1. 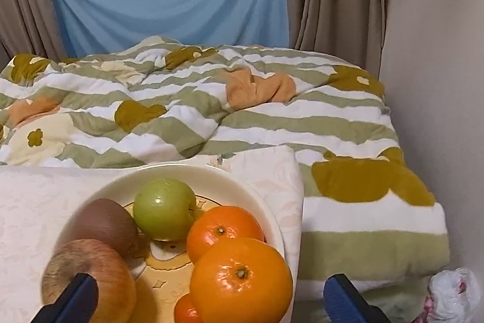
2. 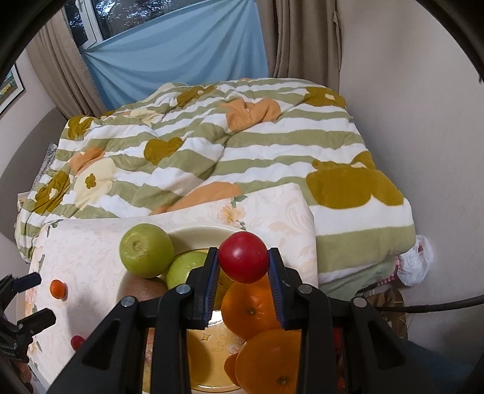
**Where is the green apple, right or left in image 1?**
left

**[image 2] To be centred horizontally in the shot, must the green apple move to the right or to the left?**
right

